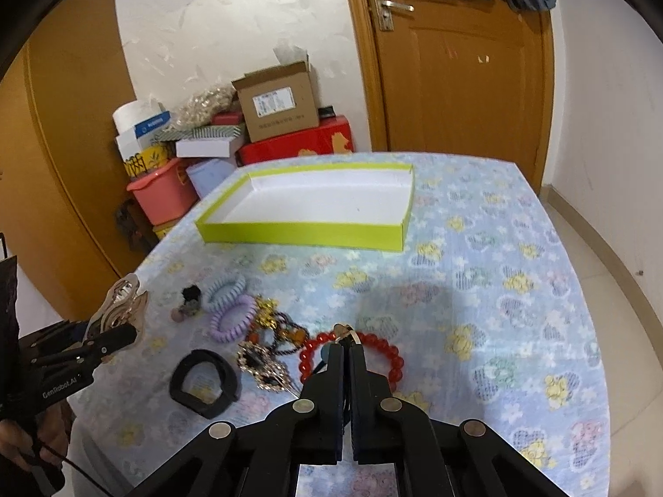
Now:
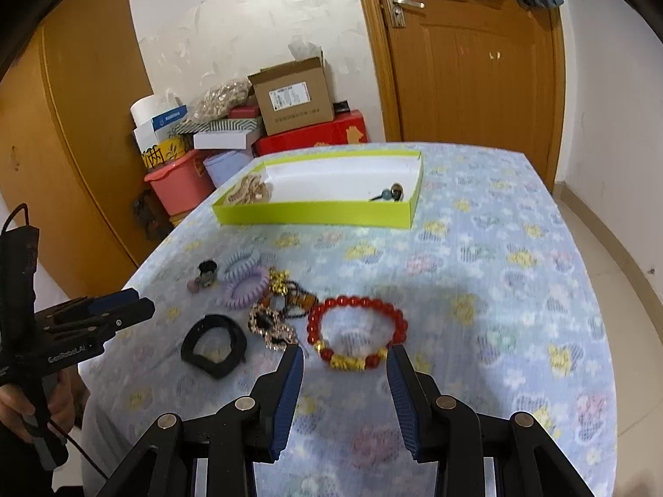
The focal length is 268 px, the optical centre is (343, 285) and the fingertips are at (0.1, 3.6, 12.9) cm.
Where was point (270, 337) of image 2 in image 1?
[261, 377]
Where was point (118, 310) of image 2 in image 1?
[102, 337]
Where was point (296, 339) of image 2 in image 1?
[288, 377]
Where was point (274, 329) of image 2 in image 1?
[264, 368]
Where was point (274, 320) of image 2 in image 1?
[264, 358]
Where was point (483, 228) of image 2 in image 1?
[478, 249]
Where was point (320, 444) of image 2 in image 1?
[320, 486]
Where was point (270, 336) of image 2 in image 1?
[260, 375]
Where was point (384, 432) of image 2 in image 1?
[383, 473]
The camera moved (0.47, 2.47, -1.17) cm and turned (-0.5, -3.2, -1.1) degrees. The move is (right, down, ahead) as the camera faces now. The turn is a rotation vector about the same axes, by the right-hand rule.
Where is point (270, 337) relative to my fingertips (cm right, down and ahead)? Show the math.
In image 1: (261, 377)
Lens distortion: too large to triangulate
Depth by eye ~ 19.8 cm
Right of the camera ~ -5.6 cm
Down from the camera ~ 4.0 cm
Offset = (right, down, depth) - fingertips = (-5.6, 4.0, 19.8) - (0.1, 3.6, 12.9) = (-5.7, 0.4, 6.9) cm
Between the fingers? no
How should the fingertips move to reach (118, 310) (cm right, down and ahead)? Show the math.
In image 1: (102, 337)
Lens distortion: too large to triangulate
Depth by eye ~ 15.6 cm
Right of the camera ~ -17.8 cm
Down from the camera ~ 2.0 cm
Offset = (right, down, depth) - fingertips = (-17.8, 2.0, 15.6) - (0.1, 3.6, 12.9) = (-17.9, -1.6, 2.7) cm
Between the fingers? no
